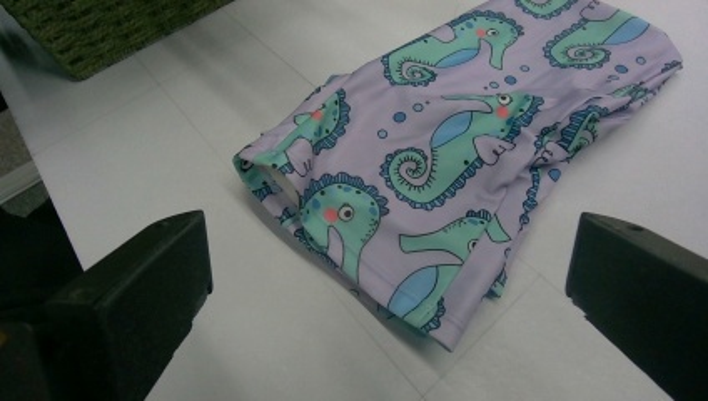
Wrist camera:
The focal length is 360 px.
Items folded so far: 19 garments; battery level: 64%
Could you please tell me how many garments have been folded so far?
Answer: 19 garments
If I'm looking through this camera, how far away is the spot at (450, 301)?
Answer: Approximately 0.176 metres.
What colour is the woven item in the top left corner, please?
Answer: Dark green
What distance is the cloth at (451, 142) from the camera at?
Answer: Around 0.223 metres.
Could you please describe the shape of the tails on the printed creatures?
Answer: The tails curl inward into a spiral.
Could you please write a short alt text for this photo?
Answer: A folded piece of patterned fabric lies on a white surface between two dark gripper fingers.
